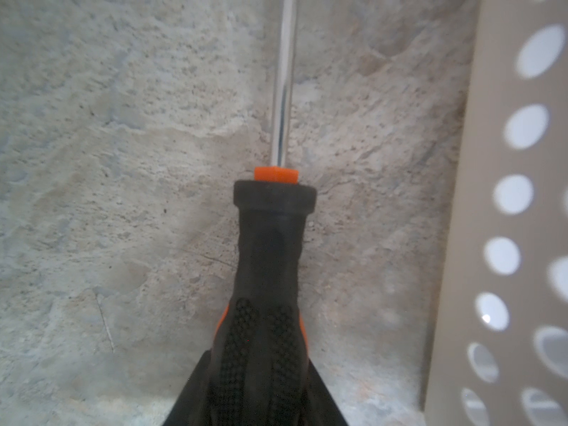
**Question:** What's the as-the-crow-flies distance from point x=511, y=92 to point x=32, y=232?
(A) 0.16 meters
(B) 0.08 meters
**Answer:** A

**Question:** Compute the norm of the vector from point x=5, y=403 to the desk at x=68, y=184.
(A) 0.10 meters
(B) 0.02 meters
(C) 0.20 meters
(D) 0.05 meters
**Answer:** A

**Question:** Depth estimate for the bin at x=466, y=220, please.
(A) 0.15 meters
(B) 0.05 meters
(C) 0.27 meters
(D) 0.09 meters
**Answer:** D

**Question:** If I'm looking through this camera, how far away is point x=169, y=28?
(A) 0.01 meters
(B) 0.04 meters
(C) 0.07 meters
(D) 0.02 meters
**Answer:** C

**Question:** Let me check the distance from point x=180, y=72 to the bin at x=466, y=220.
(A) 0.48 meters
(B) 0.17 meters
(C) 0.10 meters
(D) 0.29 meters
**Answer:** C

